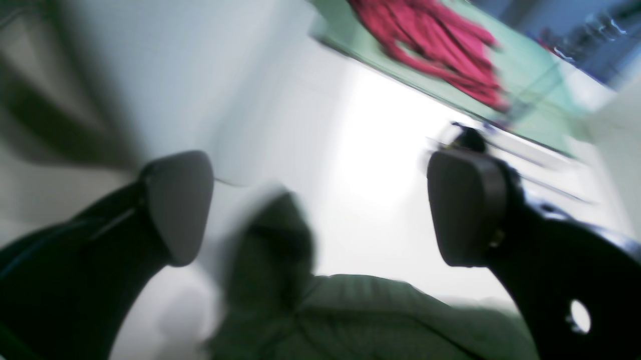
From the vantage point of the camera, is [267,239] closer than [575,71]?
Yes

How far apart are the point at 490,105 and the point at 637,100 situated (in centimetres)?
36.5

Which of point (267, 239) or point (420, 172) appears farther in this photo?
point (420, 172)

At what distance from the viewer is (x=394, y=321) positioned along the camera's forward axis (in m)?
0.33

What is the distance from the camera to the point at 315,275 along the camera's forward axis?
354 millimetres

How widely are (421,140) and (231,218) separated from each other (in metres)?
0.40

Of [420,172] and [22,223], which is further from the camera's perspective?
[420,172]

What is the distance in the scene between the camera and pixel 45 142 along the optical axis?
35.2cm

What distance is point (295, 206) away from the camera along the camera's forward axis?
39.9 centimetres

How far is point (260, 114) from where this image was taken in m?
0.48

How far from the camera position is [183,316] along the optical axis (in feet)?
0.97

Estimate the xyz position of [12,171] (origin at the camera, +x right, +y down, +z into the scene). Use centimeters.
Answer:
(-38.5, -1.4, 32.6)

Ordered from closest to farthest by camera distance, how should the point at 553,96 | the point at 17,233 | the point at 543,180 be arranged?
1. the point at 17,233
2. the point at 543,180
3. the point at 553,96

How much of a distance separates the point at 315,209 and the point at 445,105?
17.26 inches

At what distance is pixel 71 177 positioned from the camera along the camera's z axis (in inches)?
13.44

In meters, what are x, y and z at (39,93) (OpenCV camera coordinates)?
(-0.412, -0.129, 0.383)

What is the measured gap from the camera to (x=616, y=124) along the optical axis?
2.276 ft

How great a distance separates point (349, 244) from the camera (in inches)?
15.45

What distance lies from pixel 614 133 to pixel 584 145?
0.257 feet

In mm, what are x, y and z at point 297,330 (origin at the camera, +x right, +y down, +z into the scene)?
(-30, 153, 280)

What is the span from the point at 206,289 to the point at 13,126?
0.34 m

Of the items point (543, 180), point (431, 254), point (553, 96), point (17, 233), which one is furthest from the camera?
point (553, 96)

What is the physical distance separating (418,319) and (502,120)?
55.5 cm
